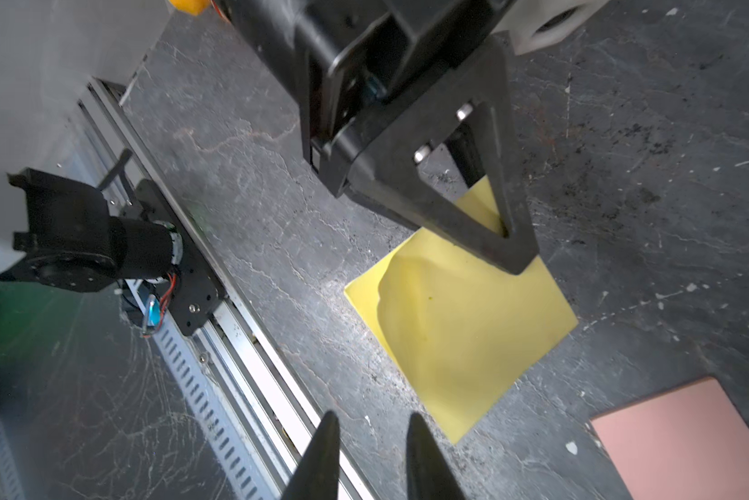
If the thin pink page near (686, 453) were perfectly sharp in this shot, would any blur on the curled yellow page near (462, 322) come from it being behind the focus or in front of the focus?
in front of the focus
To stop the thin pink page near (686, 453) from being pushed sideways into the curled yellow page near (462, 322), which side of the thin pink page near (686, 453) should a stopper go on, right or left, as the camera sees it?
left
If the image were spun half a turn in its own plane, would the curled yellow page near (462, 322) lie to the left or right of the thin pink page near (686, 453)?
right
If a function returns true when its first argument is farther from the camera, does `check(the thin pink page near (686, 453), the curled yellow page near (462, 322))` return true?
yes
